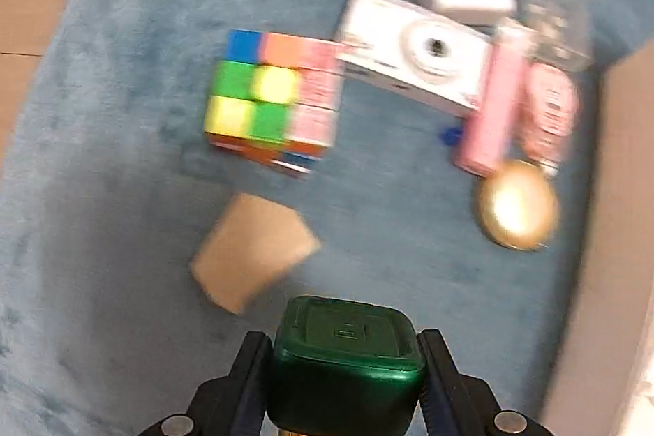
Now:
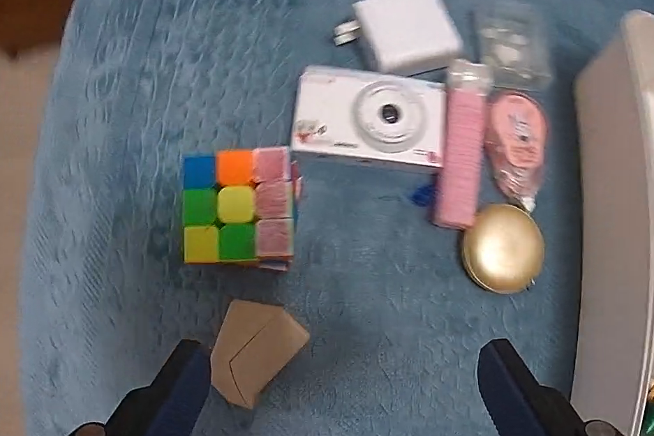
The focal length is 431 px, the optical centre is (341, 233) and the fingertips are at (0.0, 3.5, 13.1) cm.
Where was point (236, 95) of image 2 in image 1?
[285, 0]
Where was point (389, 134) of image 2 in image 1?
[432, 67]
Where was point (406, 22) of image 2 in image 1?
out of view
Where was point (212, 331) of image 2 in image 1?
[209, 226]
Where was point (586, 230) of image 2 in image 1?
[592, 213]
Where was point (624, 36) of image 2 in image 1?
out of view
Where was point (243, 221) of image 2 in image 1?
[280, 103]
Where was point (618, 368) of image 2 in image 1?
[608, 354]
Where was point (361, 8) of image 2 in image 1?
out of view
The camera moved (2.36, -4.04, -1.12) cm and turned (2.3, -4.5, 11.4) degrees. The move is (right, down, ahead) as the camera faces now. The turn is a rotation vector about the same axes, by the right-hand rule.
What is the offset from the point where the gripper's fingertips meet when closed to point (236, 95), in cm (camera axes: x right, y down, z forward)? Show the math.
Match in image 1: (285, 0)
Lens distortion: too large to triangulate
Depth ≈ 26.2 cm
Right of the camera ≈ -6.7 cm
Down from the camera ≈ -8.9 cm
Offset = (right, down, depth) − fingertips = (-6.7, -8.9, 26.2) − (0.0, 3.5, 13.1) = (-6.7, -12.4, 13.1) cm
If I closed now, would that point be between the fingertips? no
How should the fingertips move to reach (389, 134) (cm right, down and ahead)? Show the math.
Match in image 1: (432, 67)
Lens distortion: too large to triangulate
Depth ≈ 24.2 cm
Right of the camera ≈ 2.8 cm
Down from the camera ≈ -5.7 cm
Offset = (right, down, depth) − fingertips = (2.8, -5.7, 24.2) − (0.0, 3.5, 13.1) = (2.8, -9.2, 11.1) cm
If I closed now, would that point be between the fingertips? no
